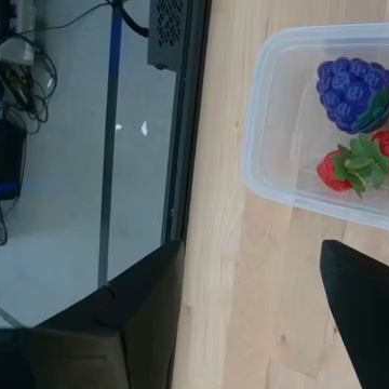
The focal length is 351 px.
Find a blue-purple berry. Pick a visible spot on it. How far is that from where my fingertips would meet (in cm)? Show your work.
Where the fingertips would meet: at (255, 259), depth ≈ 11.0 cm
Blue-purple berry: at (357, 93), depth ≈ 22.4 cm
Forward = object depth − fingertip depth = 22.4 − 11.0 = 11.4 cm
Right of the fingertips ≈ 7.7 cm
Down from the fingertips ≈ -8.6 cm
Total distance = √(forward² + right² + down²) = √(11.4² + 7.7² + (-8.6)²) = 16.2 cm
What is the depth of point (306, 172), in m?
0.298
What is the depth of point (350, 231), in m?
0.283
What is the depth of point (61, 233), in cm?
203.0
